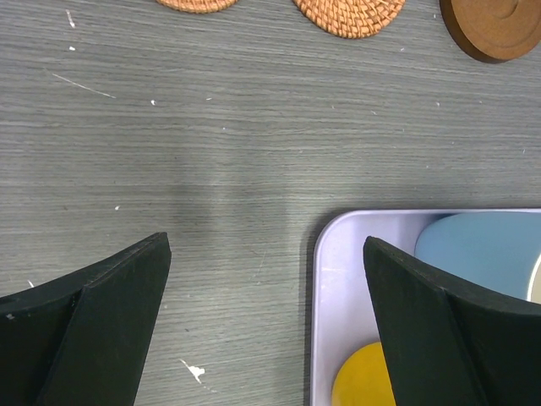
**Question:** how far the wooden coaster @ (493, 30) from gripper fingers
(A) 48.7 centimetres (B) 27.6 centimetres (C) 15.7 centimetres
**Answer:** (B)

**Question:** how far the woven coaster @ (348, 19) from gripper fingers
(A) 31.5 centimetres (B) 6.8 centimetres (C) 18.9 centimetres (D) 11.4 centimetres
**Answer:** (C)

